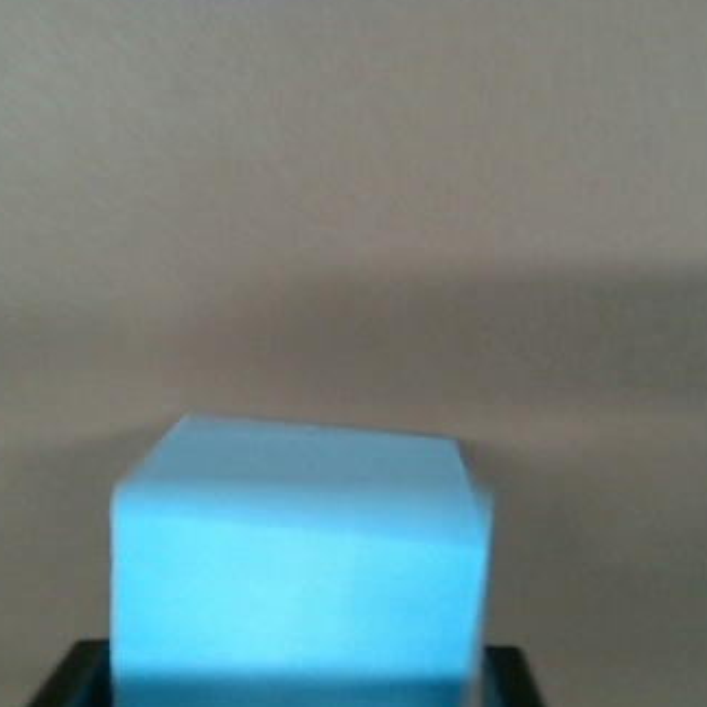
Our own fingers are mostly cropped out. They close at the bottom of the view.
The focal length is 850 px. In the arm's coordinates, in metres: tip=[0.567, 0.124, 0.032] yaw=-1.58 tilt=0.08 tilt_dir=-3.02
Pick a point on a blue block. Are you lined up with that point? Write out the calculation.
Blue block: at (294, 600)
Spot straight below the gripper: (304, 681)
Gap right in the picture ≈ 0.000 m
Gap up in the picture ≈ 0.029 m
Picture right, in the arm's axes = (cos(yaw), sin(yaw)) = (cos(-1.58), sin(-1.58)) = (-0.009, -1.000)
Picture up, in the arm's axes = (-sin(yaw), cos(yaw)) = (1.000, -0.009)
Move = gap right * picture right + gap up * picture up = 0.000 * (-0.009, -1.000) + 0.029 * (1.000, -0.009) = (0.029, 0.000) m
Goal = tip + move = (0.567, 0.124) + (0.029, 0.000) = (0.596, 0.124) m
Length of the move = sqrt(0.029^2 + 0.000^2) = 0.029 m
Lined up (within 0.02 m)? 0.029 >= 0.02, so no
